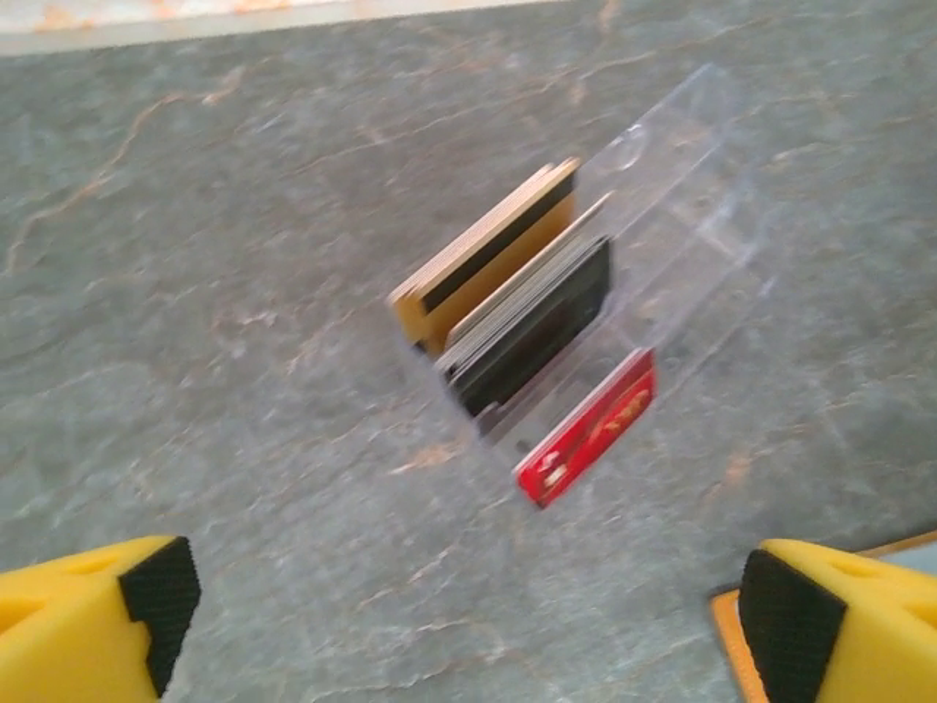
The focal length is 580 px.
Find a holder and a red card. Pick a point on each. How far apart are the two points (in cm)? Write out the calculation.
Holder: pixel (662, 261), depth: about 34.8 cm
Red card: pixel (586, 428), depth: about 27.6 cm
Gap in the image plane: about 11.1 cm
Depth gap = 34.8 - 27.6 = 7.2 cm
Total distance = sqrt(gap in the image plane^2 + depth gap^2) = sqrt(11.1^2 + 7.2^2) = 13.2 cm
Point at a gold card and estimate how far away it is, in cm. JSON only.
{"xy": [483, 249], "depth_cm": 22.0}
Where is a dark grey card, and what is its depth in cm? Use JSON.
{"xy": [535, 322], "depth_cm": 23.7}
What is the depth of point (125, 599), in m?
0.08
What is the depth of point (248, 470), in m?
0.31
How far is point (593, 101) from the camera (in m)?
0.39
